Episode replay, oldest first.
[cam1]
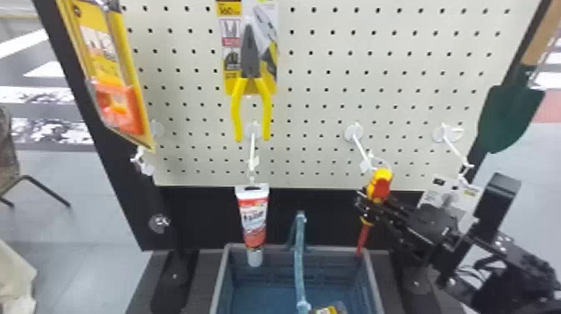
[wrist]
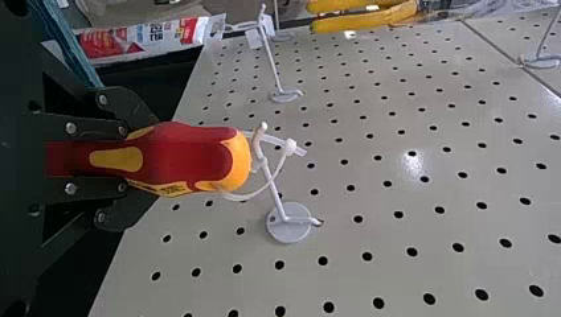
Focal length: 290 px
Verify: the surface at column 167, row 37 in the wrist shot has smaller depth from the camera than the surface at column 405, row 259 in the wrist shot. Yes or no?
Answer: no
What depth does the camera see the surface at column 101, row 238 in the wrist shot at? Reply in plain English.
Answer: Somewhere near 0.244 metres.
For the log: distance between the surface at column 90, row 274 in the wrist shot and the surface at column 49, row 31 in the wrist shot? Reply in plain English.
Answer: It's about 0.182 metres.
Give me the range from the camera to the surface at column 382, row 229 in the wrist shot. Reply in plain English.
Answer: 0.206 metres, roughly.
